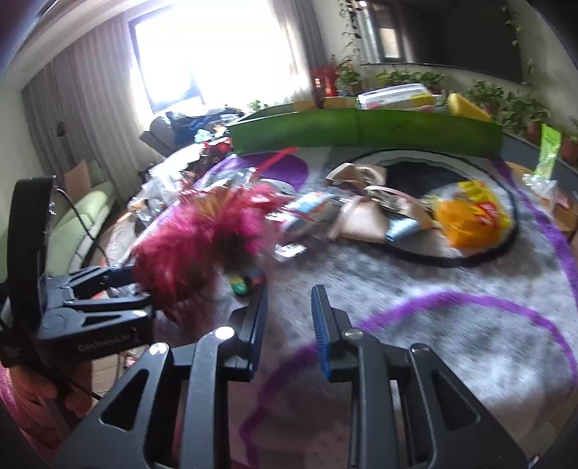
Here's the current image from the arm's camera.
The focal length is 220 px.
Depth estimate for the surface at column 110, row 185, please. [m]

1.826 metres

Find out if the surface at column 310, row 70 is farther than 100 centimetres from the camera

yes

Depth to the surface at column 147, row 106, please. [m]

1.764 metres

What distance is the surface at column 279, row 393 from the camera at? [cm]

10.3 centimetres

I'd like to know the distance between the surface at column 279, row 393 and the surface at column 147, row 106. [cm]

274.7 centimetres

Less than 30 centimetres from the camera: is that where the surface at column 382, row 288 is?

yes

